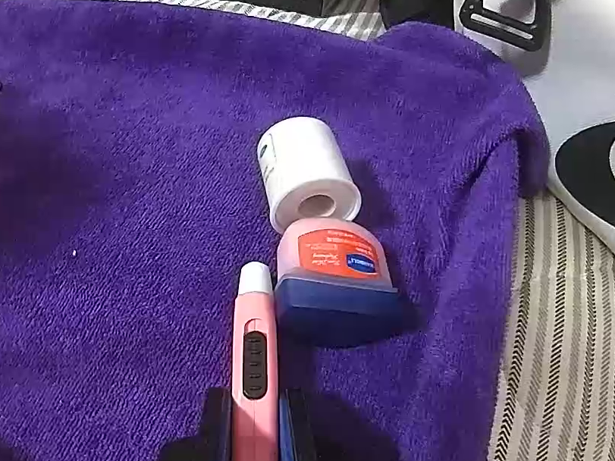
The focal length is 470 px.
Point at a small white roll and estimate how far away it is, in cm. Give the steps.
Pixel: (305, 177)
Opposite edges: (262, 181), (345, 163)
Size in pixels = √((345 − 262)² + (181 − 163)²) = 85 px
Actual size ≈ 2.7 cm
Distance from the camera = focal length × actual size / size in pixels = 470 × 2.7 / 85 = 14.9 cm
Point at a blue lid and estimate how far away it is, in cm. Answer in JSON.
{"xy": [327, 314], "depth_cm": 12.6}
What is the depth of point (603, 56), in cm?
11.0
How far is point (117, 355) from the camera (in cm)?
13.8
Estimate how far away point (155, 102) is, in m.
0.197
